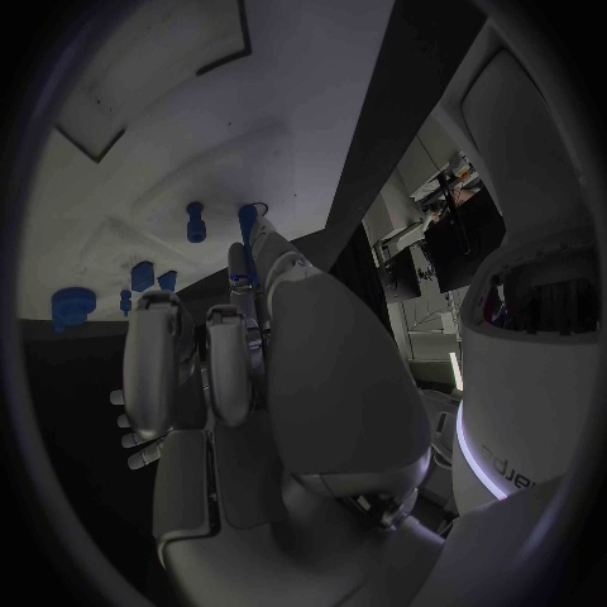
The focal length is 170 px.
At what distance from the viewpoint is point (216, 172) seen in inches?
3.29

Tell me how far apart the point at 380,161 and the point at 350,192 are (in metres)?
0.047

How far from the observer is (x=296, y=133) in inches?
3.28

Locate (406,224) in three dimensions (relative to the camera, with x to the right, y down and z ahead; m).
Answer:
(0.942, -0.544, 1.246)

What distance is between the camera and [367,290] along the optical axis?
1396mm

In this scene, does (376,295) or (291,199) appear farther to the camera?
(376,295)

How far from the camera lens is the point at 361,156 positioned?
121mm

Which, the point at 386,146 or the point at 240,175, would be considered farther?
the point at 386,146

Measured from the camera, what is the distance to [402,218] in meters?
1.240

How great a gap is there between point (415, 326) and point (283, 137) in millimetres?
4029

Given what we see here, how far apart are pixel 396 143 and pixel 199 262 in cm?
22.6

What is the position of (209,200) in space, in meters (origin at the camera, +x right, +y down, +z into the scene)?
(-0.061, -0.056, 0.100)

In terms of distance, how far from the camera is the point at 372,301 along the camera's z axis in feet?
4.539

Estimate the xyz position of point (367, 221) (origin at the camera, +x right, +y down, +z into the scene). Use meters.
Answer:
(0.653, -0.610, 1.464)

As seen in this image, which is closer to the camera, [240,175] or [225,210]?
[240,175]

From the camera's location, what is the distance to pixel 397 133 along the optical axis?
101 mm

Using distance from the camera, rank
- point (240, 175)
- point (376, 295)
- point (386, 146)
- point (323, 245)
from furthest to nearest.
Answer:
point (376, 295) > point (323, 245) > point (386, 146) > point (240, 175)

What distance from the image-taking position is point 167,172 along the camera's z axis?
2.59 inches

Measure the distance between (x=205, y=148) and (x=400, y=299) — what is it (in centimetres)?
166.0

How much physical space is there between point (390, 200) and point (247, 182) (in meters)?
1.515

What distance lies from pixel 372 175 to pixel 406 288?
1.471m

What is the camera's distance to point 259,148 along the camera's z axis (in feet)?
0.271

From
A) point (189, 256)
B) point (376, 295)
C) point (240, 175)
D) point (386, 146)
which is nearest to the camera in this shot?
point (240, 175)
